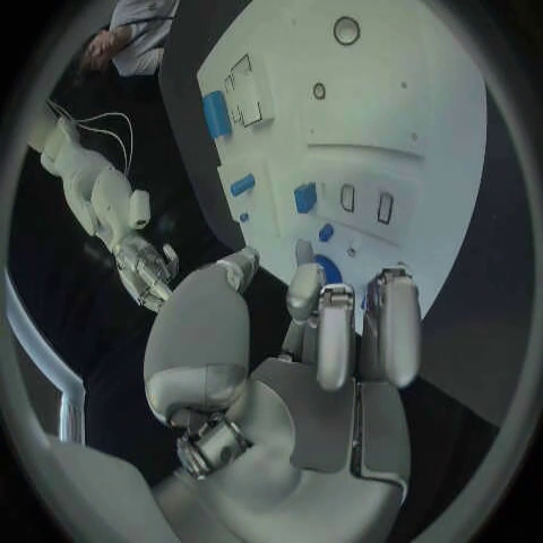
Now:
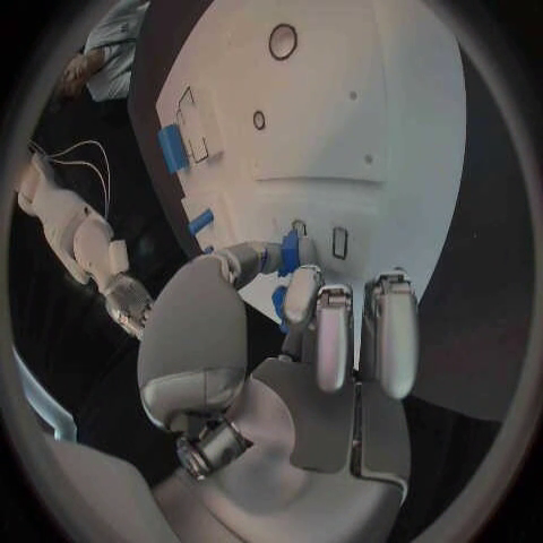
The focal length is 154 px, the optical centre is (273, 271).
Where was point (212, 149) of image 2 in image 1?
[265, 114]
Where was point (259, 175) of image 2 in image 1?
[314, 141]
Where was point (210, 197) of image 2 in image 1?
[254, 162]
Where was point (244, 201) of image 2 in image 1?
[292, 167]
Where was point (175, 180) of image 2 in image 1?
[214, 148]
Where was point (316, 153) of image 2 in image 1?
[371, 126]
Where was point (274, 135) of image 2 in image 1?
[333, 105]
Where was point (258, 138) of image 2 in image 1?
[317, 106]
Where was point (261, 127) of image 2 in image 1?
[321, 97]
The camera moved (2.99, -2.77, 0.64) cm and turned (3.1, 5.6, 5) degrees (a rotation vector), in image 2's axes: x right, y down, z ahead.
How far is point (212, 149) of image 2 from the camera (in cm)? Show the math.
Same point in image 1: (265, 114)
Lens distortion: too large to triangulate
Depth ≈ 13.5 cm
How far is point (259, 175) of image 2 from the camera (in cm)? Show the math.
Same point in image 1: (314, 141)
Lens distortion: too large to triangulate
Depth ≈ 12.6 cm
